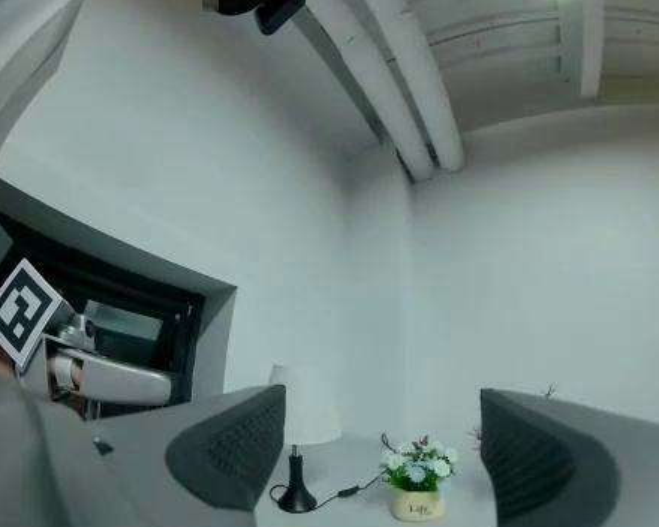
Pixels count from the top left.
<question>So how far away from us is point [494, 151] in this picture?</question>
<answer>114.5 cm</answer>
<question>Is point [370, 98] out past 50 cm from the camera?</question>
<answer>yes</answer>
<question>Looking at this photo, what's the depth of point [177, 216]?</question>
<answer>67.0 cm</answer>
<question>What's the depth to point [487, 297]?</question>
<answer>91.8 cm</answer>
